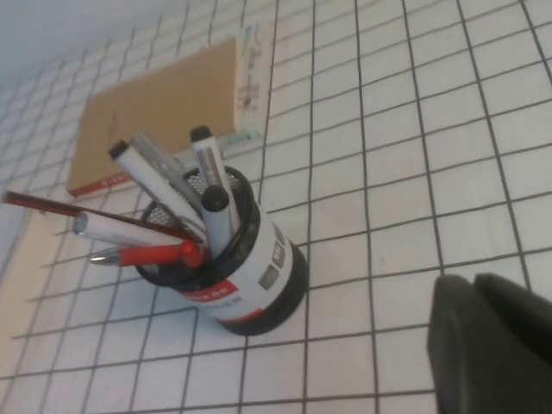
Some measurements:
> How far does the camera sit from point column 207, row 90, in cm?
54.9
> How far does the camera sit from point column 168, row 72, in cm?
60.1
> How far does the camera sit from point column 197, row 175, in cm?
36.2
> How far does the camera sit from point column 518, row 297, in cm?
10.1
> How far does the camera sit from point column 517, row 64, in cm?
40.6
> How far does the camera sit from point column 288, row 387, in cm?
34.9
